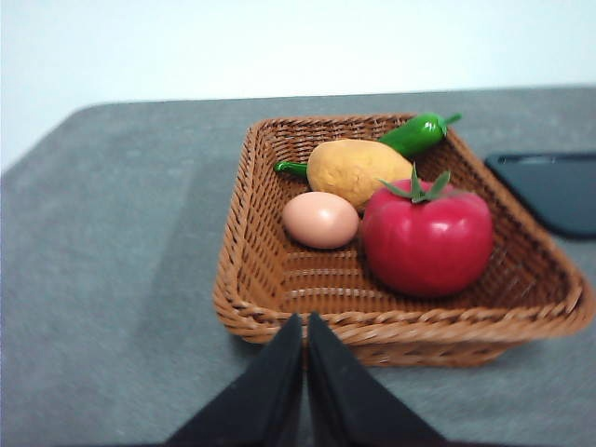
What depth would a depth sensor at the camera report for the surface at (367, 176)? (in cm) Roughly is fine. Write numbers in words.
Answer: thirty-four centimetres
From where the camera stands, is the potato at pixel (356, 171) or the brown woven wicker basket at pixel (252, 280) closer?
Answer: the brown woven wicker basket
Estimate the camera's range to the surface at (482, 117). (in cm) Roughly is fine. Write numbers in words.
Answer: sixty-two centimetres
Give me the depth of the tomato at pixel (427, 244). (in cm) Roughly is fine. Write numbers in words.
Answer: twenty-five centimetres
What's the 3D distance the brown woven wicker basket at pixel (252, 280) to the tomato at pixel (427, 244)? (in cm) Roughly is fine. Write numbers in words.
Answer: ten centimetres
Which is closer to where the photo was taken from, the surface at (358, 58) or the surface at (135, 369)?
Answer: the surface at (135, 369)
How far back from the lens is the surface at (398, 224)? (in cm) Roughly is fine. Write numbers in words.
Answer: twenty-six centimetres
